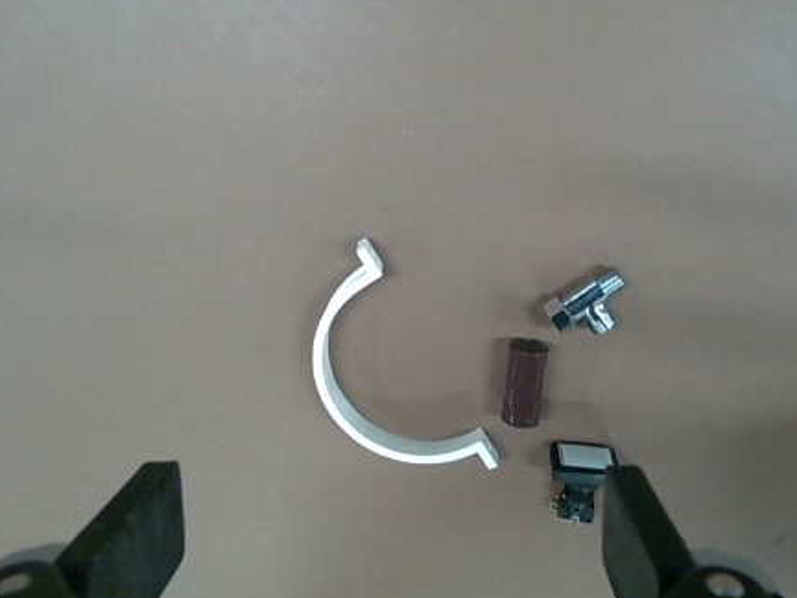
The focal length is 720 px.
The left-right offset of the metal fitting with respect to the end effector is 11.6 cm right.
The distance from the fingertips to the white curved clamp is 39.7 cm.
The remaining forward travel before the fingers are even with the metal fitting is 35.0 cm.
